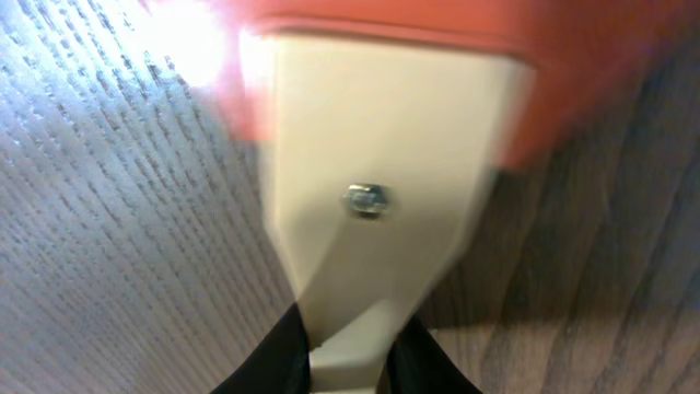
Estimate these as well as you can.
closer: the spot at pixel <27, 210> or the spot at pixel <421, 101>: The spot at pixel <421, 101>
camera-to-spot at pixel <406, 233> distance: 7.4 centimeters
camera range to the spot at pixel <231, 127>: 6.9 centimeters
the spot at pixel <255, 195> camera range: 7.7 centimeters
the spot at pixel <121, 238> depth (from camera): 8.6 centimeters
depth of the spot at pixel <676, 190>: 7.2 centimeters
